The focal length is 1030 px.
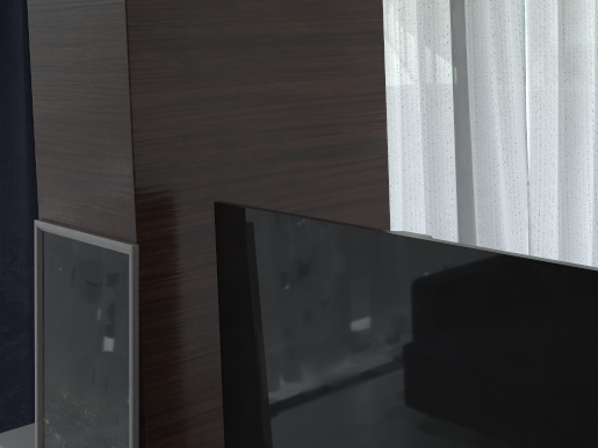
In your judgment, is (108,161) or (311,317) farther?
(108,161)

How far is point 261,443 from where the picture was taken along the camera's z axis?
7.79 feet

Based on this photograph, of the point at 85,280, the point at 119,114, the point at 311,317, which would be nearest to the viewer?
the point at 311,317

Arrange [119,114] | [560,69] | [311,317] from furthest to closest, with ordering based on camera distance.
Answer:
[560,69] → [119,114] → [311,317]

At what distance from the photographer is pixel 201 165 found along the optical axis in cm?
246

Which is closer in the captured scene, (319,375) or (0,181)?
(319,375)

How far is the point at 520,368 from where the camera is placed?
5.71 feet

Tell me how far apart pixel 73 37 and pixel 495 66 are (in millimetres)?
1494

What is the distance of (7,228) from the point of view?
3.94 meters

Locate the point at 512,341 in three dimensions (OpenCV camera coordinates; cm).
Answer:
(36, 20, 174)

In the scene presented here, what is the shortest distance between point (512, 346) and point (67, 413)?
1.36 metres

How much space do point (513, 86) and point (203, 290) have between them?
1.41 meters

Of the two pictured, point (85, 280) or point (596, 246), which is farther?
point (596, 246)

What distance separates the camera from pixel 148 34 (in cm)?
233

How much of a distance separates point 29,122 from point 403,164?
1.44 meters

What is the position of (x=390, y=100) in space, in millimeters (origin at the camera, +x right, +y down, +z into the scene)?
(344, -463, 3828)

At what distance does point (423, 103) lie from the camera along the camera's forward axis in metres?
3.63

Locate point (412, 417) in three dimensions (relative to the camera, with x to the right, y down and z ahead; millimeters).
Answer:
(214, 357, 1968)

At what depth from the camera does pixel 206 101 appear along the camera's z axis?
96.4 inches

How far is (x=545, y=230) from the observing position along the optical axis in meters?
3.37

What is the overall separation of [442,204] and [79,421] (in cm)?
158

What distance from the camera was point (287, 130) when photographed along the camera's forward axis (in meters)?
2.61

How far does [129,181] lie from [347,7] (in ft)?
2.51
